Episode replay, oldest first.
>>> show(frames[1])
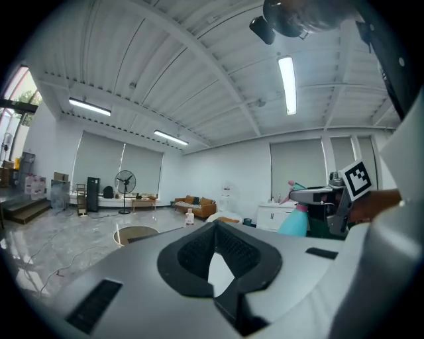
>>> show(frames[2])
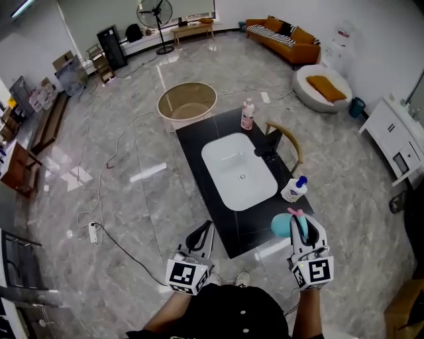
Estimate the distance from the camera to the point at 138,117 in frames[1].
2.28 metres

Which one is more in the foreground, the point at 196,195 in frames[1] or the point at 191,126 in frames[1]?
the point at 191,126 in frames[1]

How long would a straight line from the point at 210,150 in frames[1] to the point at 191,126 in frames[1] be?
1.36 metres

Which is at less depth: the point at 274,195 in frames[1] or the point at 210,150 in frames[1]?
the point at 274,195 in frames[1]

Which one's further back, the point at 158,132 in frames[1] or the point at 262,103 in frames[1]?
the point at 158,132 in frames[1]

